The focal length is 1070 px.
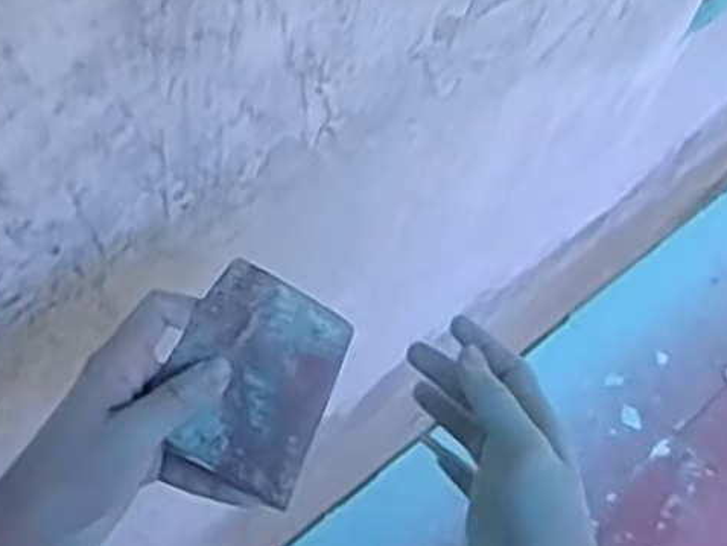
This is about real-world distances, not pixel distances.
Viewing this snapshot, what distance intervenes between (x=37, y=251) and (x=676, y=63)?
0.867m

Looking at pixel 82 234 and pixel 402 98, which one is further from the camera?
pixel 402 98

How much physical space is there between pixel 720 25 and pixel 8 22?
997mm

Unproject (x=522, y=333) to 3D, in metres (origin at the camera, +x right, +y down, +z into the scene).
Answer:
(0.276, 0.104, 1.915)

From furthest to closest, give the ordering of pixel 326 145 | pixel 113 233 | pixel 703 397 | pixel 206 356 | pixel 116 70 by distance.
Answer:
pixel 703 397 > pixel 326 145 > pixel 113 233 > pixel 206 356 > pixel 116 70

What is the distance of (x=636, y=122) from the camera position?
131.4 cm

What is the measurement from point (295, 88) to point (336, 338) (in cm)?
15.5

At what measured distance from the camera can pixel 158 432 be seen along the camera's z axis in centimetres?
51.7

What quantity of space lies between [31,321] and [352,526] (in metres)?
1.513

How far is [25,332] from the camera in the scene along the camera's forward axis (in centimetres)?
63.3

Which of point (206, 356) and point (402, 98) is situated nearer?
point (206, 356)

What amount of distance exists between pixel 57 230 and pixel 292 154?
0.602 feet

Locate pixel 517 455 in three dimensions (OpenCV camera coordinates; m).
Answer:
(0.073, 0.086, 0.529)

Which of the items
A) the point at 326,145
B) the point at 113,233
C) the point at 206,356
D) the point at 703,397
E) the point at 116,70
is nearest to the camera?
the point at 116,70

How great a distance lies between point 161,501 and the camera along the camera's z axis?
3.969 ft

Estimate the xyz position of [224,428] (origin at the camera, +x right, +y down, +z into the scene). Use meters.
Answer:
(-0.070, 0.077, 0.544)

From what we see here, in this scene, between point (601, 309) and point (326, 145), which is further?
point (601, 309)

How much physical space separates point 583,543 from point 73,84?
0.314m

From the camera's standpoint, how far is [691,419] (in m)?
2.245

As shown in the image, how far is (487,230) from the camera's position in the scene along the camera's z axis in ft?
3.904

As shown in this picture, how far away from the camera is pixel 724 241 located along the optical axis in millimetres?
2418

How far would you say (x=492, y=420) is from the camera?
1.773 feet

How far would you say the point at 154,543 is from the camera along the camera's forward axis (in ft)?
4.194
